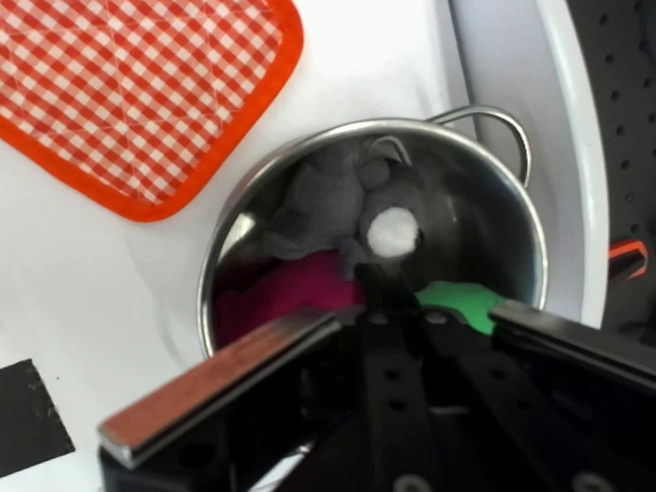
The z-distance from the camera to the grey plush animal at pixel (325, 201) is 19 centimeters.
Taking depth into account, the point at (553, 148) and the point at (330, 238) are 9 centimeters apart.
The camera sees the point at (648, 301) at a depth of 44 centimeters.
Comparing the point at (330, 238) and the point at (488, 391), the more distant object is the point at (330, 238).
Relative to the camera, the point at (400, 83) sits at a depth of 22 centimeters.
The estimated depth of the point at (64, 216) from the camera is 20 centimeters.
